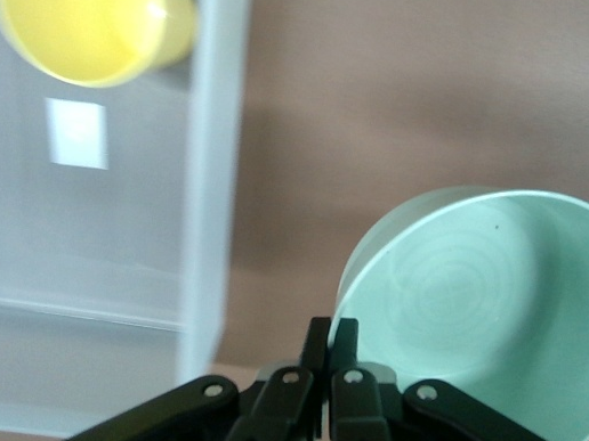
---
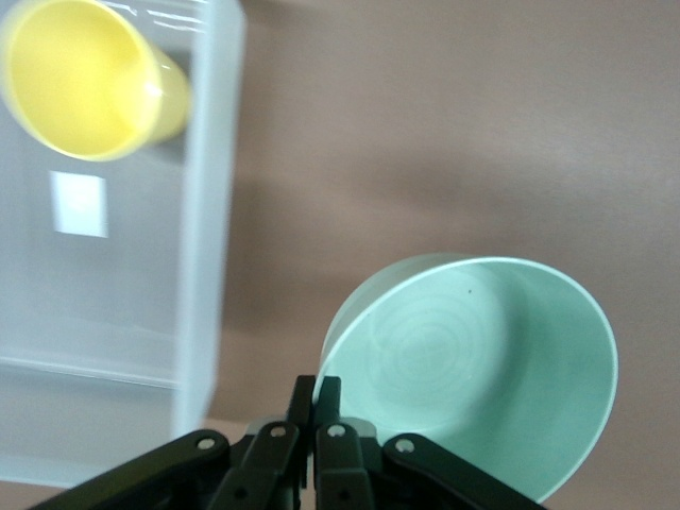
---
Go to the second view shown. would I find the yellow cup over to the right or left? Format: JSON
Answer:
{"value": "left"}
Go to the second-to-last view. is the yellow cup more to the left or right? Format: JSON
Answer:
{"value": "left"}
